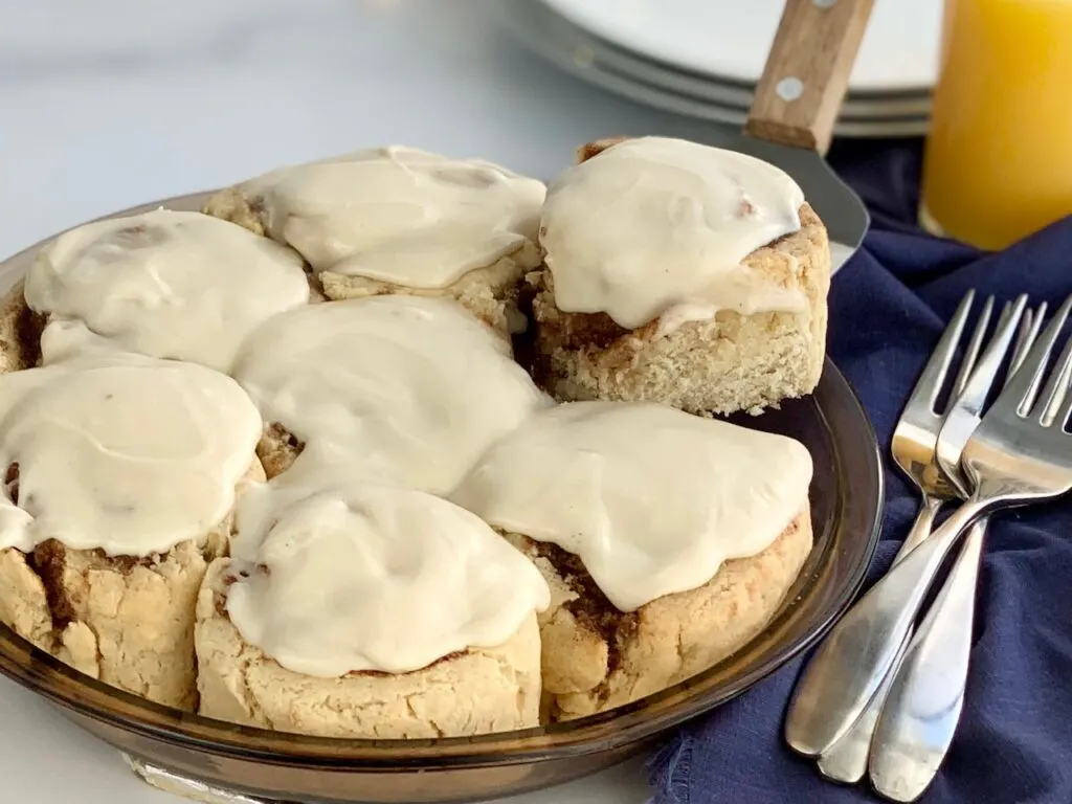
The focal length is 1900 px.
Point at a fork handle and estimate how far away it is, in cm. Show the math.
Location: (863, 729)
Edge pixels: (842, 780), (934, 497)
Span in pixels = sqrt((934 - 842)**2 + (780 - 497)**2) = 298 px
Physical span ~ 6.9 cm
Distance = focal length * physical span / span in pixels = 1900 * 6.9 / 298 = 44.0 cm
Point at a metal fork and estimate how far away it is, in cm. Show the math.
Location: (930, 484)
Edge pixels: (840, 779), (973, 291)
Span in pixels = sqrt((973 - 840)**2 + (779 - 291)**2) = 506 px
Physical span ~ 14.6 cm
Distance = focal length * physical span / span in pixels = 1900 * 14.6 / 506 = 54.8 cm
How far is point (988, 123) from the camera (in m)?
0.665
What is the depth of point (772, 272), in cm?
47.0
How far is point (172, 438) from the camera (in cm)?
44.1
